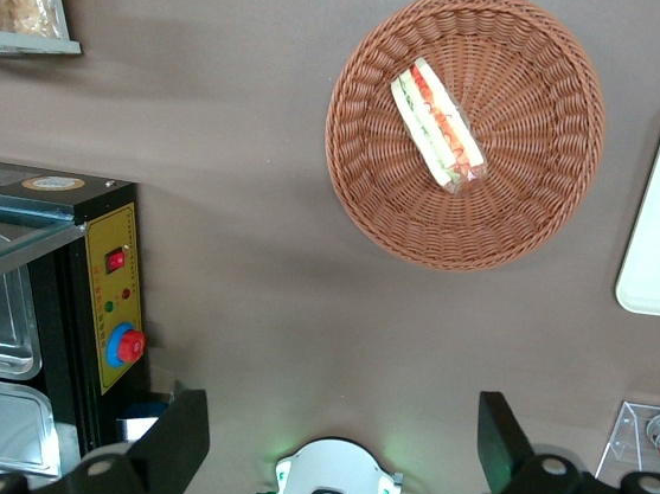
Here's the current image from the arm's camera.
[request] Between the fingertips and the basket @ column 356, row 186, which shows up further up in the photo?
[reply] The basket @ column 356, row 186 is further up in the photo.
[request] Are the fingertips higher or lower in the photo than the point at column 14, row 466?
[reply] The fingertips are higher in the photo.
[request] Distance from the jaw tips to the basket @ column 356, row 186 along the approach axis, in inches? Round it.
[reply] Still 15 inches.
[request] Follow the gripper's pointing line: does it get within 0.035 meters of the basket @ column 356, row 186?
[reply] No.
